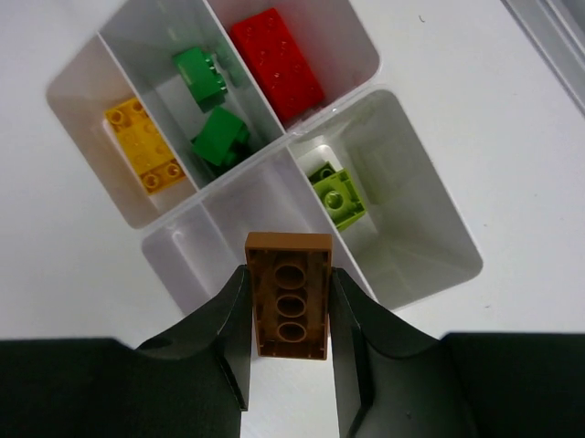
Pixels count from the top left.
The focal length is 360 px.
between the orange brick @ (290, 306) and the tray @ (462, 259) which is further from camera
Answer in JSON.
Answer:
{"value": "tray"}
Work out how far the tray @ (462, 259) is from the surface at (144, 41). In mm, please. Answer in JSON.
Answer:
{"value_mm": 207}
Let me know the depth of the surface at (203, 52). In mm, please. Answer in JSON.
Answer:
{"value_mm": 234}
